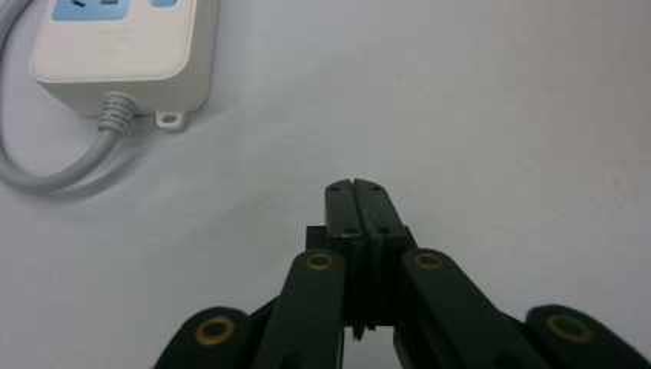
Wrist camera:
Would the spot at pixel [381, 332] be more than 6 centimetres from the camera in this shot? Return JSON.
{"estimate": true}
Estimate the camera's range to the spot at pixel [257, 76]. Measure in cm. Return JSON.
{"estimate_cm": 17.5}
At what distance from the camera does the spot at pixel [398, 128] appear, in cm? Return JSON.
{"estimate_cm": 16.5}
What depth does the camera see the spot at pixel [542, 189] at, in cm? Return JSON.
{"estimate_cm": 15.4}
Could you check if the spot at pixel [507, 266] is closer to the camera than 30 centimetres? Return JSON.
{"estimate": true}
